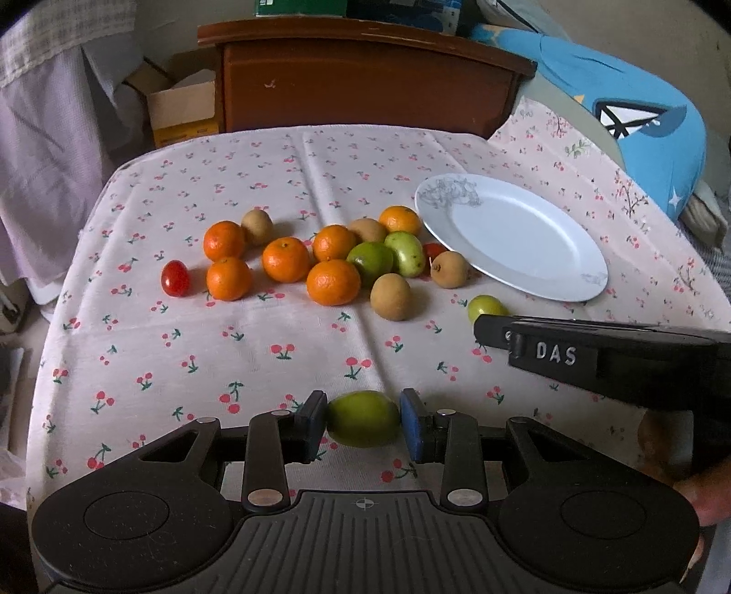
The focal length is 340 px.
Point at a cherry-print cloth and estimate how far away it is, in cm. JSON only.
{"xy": [135, 362], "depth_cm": 17.3}
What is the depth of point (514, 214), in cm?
33.4
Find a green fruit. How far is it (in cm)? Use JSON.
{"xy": [361, 419], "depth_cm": 13.4}
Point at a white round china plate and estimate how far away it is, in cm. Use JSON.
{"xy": [511, 234], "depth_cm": 30.7}
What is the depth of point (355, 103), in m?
0.419
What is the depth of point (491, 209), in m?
0.333
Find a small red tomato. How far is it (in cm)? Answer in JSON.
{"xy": [173, 279], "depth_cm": 20.2}
